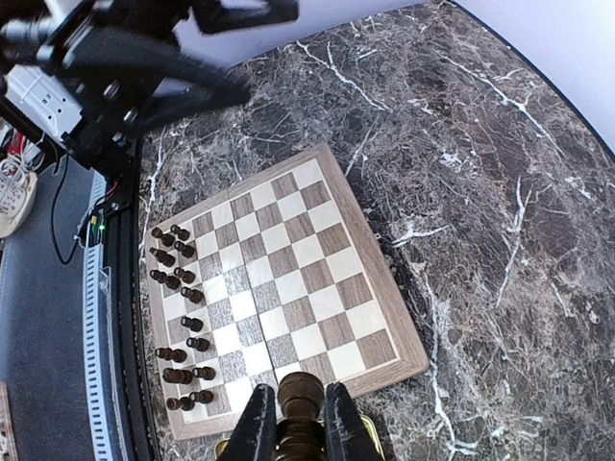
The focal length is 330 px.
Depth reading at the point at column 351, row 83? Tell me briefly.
About 49.2 centimetres from the camera.
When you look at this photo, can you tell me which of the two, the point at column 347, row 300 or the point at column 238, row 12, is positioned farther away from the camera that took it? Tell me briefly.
My answer is the point at column 347, row 300.
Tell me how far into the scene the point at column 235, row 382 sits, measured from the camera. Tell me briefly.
Looks like 31.4 centimetres.
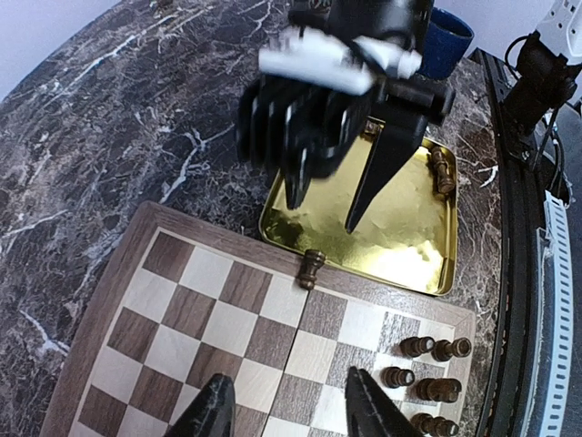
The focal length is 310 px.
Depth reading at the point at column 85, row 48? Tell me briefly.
About 37.8 centimetres from the camera.
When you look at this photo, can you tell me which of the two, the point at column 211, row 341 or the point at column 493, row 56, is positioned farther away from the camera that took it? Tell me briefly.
My answer is the point at column 493, row 56.
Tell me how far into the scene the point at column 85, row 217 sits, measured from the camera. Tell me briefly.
Looks like 25.2 centimetres.
